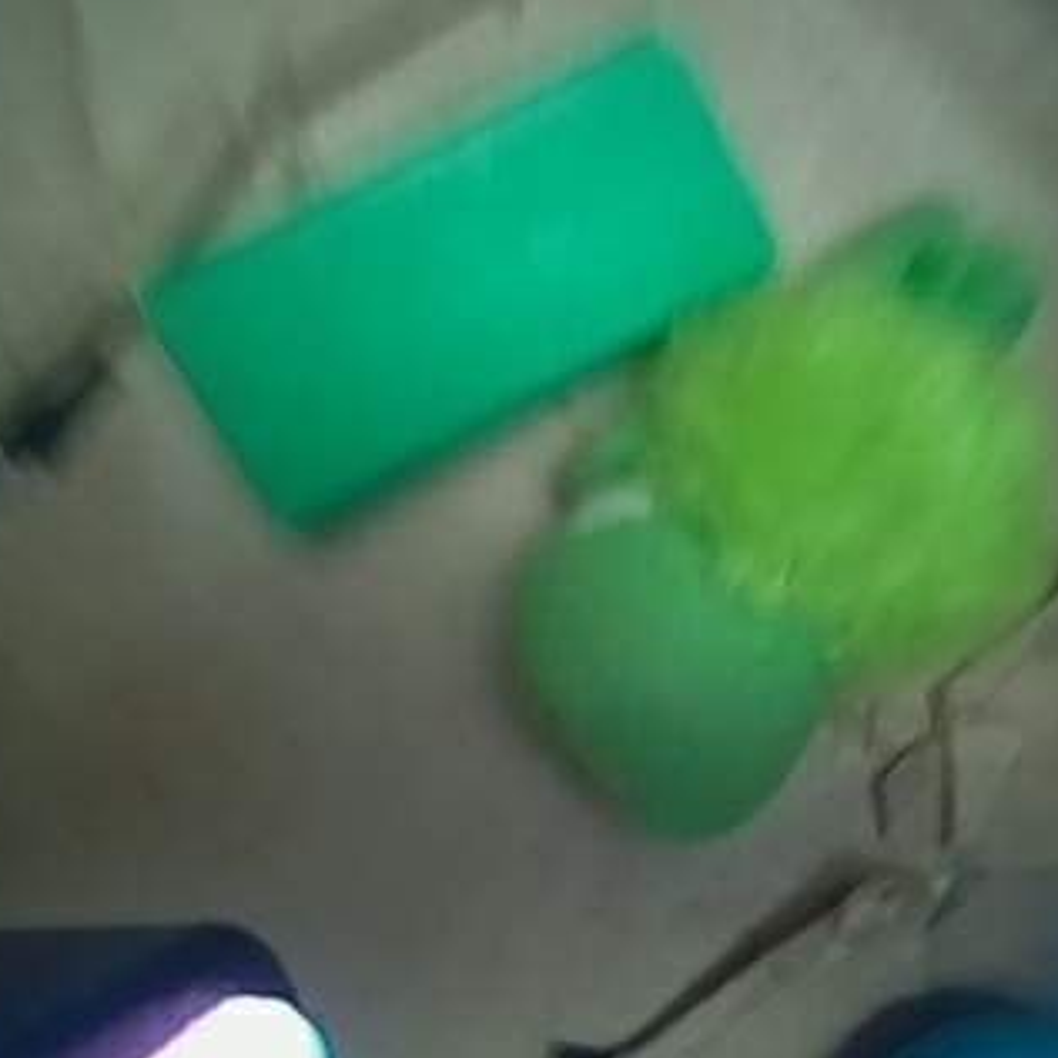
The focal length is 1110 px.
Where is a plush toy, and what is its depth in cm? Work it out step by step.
Position in the image: (808, 517)
Edge pixels: (531, 701), (1011, 354)
Size in the image = √((1011 − 531)² + (701 − 354)²) = 592 px
True size ≈ 5.8 cm
Depth = focal length × true size / size in the image = 1110 × 5.8 / 592 = 10.9 cm
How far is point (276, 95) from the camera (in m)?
0.119
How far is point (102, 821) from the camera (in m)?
0.125
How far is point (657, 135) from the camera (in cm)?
11.4
